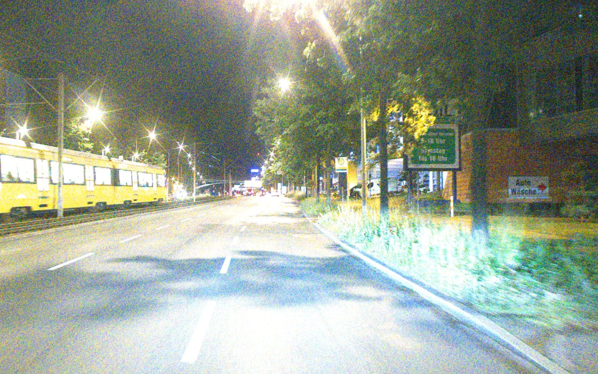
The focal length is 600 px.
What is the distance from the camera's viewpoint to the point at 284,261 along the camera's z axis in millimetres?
13430

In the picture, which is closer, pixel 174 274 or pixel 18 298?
pixel 18 298

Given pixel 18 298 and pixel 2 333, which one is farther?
pixel 18 298

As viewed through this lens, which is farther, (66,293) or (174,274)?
(174,274)

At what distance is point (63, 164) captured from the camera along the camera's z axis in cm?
3178

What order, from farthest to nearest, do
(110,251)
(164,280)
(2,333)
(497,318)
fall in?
(110,251), (164,280), (497,318), (2,333)

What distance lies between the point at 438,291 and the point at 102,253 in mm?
8615

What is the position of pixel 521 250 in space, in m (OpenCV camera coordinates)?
(3.61, 0.99, 9.75)

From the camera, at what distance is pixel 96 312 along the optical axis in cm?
760

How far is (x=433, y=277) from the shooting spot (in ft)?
31.9

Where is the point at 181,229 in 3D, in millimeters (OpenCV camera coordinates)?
(-4646, 1612, 23554)

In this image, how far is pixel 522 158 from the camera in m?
42.5

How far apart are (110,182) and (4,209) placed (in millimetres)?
16506

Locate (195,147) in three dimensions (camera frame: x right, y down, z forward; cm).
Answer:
(-1341, -490, 7693)

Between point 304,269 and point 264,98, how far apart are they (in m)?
26.7

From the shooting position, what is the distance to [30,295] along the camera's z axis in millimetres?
8525

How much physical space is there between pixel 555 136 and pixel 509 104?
18.5 ft

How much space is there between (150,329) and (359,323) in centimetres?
246

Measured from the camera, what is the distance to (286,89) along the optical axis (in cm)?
3843

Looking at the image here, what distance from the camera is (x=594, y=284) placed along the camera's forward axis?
8406 millimetres

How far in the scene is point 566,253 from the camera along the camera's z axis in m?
10.1

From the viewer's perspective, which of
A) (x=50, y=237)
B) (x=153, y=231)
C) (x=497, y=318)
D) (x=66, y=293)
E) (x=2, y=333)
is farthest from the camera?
(x=153, y=231)

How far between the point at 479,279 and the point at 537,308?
1.79 meters
